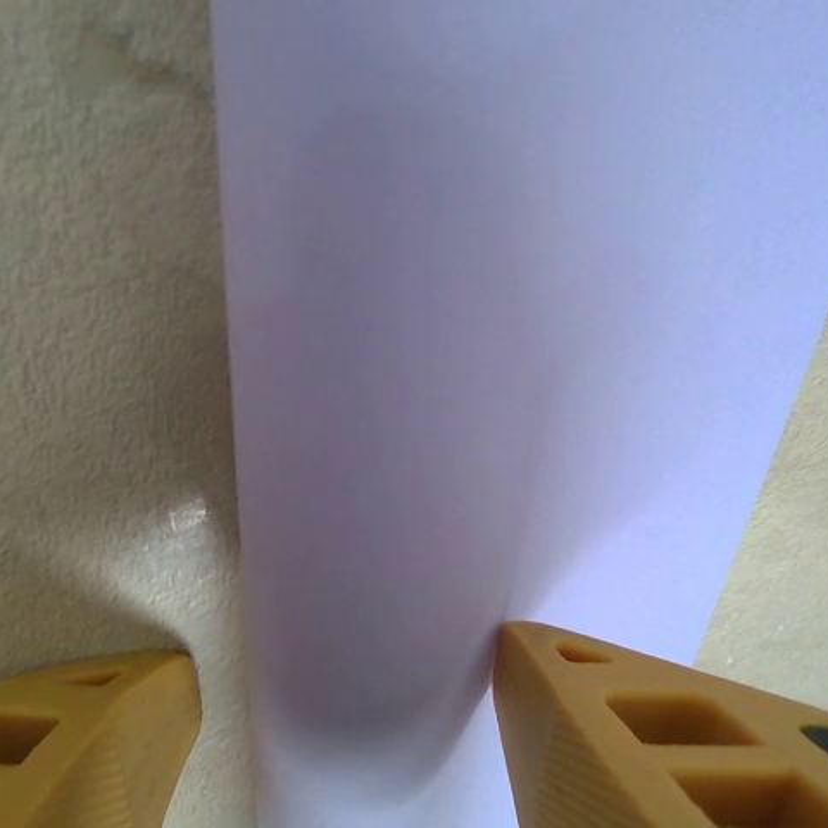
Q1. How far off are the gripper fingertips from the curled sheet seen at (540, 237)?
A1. The curled sheet lies roughly 2.4 inches from the fingertips.

